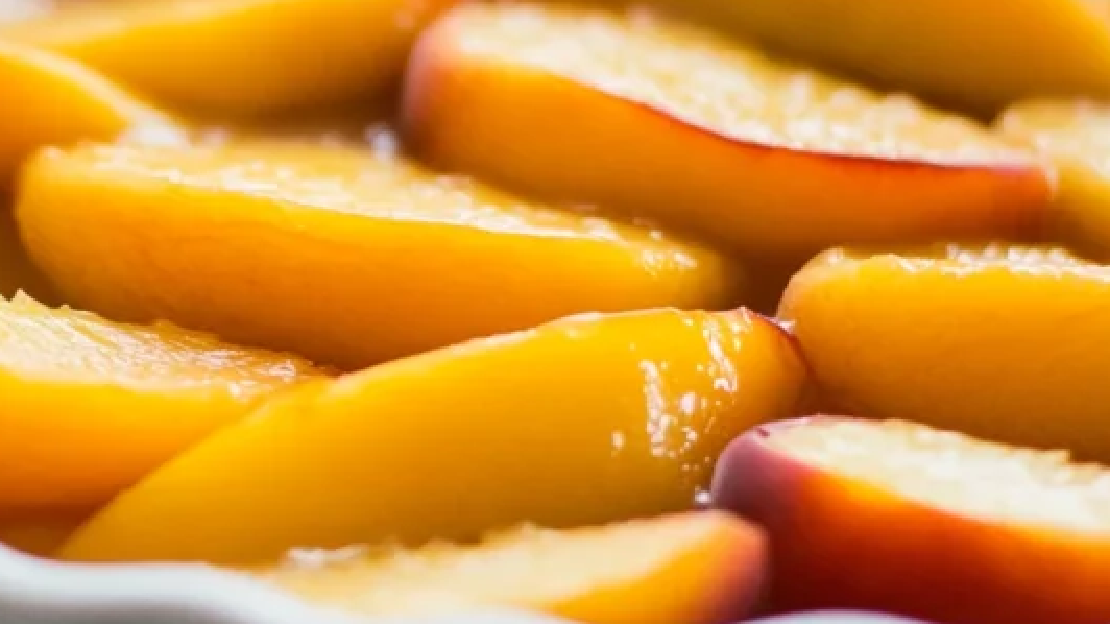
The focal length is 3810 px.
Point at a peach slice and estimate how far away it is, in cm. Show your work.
Pixel: (466, 443)
Edge pixels: (61, 552), (798, 366)
Apparent size = sqrt((798 - 61)^2 + (552 - 366)^2) = 760 px
Real size: about 6.4 cm
Distance from the camera = focal length * real size / apparent size = 3810 * 6.4 / 760 = 32.1 cm
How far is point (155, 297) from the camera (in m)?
0.349
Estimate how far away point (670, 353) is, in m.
0.327
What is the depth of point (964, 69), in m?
0.384
